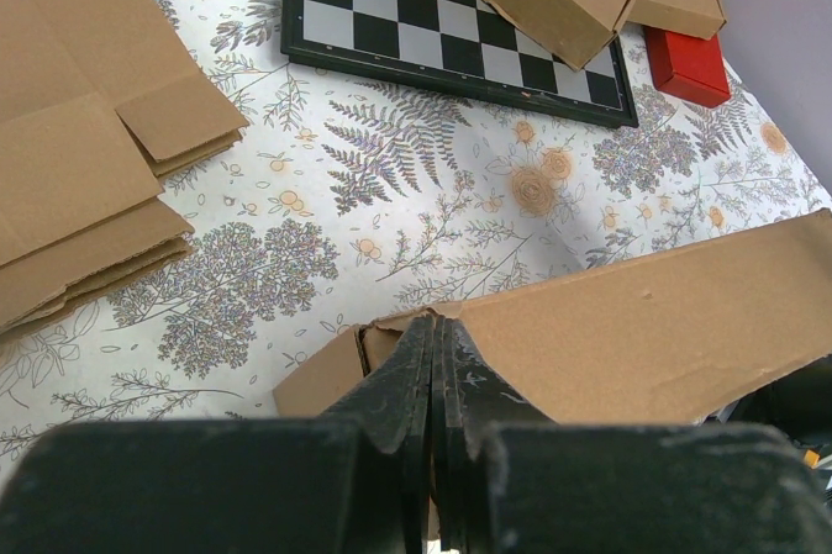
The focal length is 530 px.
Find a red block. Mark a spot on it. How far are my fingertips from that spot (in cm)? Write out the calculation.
Where the fingertips would meet: pixel (440, 330), depth: about 14.9 cm
Red block: pixel (686, 66), depth: about 54.2 cm
Forward = object depth - fingertip depth = 54.2 - 14.9 = 39.3 cm
Right of the fingertips: about 24.8 cm
Down from the fingertips: about -22.2 cm
Total distance = sqrt(forward^2 + right^2 + down^2) = sqrt(39.3^2 + 24.8^2 + (-22.2)^2) = 51.5 cm
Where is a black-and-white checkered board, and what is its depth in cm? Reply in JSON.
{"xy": [385, 20], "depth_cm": 40.2}
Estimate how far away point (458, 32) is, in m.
0.430
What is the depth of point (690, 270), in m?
0.208
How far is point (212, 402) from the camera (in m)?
0.291
